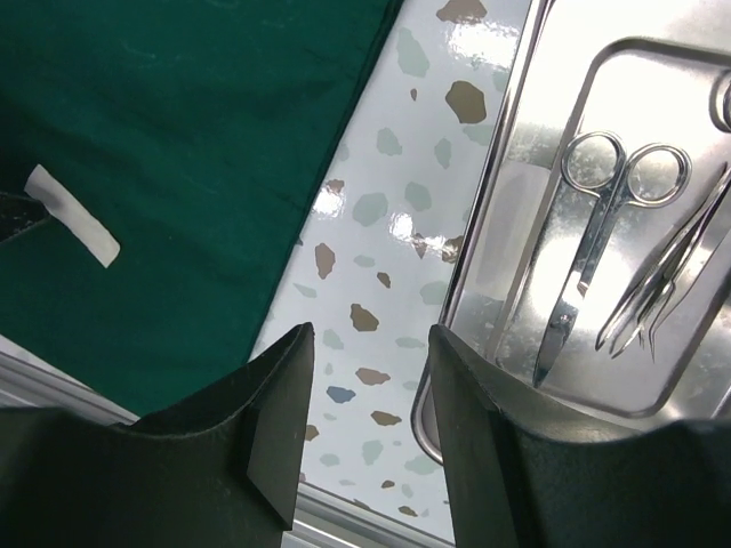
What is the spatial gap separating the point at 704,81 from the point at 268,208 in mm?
208

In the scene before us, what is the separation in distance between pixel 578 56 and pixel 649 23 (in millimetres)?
28

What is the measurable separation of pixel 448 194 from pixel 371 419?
15.0 cm

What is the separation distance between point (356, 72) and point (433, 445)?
18.5cm

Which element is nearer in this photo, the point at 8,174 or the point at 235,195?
the point at 235,195

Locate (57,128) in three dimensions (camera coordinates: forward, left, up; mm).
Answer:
(262, 187, 90)

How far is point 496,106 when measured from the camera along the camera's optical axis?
20.5cm

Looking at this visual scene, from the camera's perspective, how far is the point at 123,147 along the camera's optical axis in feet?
0.838

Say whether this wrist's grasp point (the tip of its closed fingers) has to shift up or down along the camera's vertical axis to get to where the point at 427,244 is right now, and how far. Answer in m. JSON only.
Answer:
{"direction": "up", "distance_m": 0.037}

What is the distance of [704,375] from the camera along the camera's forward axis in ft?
0.737

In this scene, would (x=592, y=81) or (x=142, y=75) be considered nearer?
(x=592, y=81)

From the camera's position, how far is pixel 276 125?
22.9cm

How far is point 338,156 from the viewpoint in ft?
0.758

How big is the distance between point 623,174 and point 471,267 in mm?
81

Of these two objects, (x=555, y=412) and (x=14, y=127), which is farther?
(x=14, y=127)

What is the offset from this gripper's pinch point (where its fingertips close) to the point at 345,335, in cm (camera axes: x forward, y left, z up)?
(11.9, 1.6, -1.4)

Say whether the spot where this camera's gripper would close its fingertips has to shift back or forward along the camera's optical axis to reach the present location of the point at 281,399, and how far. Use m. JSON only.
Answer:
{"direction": "back", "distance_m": 0.049}

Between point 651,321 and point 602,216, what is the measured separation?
6.0cm

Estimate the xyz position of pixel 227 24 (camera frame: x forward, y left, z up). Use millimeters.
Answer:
(217, 72, 125)

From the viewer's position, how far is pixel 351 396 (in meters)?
0.283

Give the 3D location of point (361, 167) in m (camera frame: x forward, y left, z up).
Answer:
(0.230, 0.007, 0.058)

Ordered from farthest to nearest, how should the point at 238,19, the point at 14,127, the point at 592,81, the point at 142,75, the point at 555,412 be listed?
1. the point at 14,127
2. the point at 142,75
3. the point at 238,19
4. the point at 592,81
5. the point at 555,412

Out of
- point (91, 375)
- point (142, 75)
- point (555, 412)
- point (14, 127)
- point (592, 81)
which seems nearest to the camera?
point (555, 412)

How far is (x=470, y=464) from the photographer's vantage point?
0.296 ft

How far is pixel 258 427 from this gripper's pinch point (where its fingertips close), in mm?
71

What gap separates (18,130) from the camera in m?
0.269

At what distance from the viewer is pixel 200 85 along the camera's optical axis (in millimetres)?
231
